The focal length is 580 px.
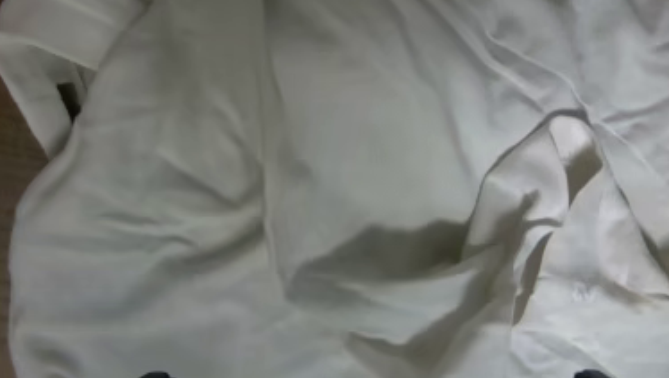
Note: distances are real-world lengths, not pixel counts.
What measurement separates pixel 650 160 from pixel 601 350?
8.6 centimetres

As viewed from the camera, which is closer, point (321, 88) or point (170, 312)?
point (321, 88)

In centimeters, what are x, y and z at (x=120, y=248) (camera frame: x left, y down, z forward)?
(6.4, 1.8, 17.9)

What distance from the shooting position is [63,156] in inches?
6.68

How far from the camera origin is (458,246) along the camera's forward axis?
0.202 metres

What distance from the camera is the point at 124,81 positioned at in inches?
6.49

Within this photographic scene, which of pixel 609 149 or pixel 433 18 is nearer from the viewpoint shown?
pixel 433 18

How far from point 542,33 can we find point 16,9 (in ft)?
0.511

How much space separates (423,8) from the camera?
165 millimetres

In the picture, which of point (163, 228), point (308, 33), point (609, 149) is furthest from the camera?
point (609, 149)

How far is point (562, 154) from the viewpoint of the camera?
190 millimetres

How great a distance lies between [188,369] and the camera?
0.203 meters

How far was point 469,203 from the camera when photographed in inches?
7.67

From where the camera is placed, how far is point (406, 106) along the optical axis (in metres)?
0.170

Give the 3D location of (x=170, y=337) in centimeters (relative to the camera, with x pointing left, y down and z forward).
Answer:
(5.4, 4.9, 19.6)

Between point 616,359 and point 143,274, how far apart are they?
199 mm

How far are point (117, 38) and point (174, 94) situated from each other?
22 mm

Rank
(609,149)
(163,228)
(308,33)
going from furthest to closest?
(609,149) → (163,228) → (308,33)

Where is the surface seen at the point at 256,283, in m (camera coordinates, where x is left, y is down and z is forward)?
(0.025, 0.031, 0.194)

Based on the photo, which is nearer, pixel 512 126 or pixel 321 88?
pixel 321 88

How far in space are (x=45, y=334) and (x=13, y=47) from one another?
8.7cm

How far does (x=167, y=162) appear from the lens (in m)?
0.177

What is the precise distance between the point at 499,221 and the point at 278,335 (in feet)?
0.285
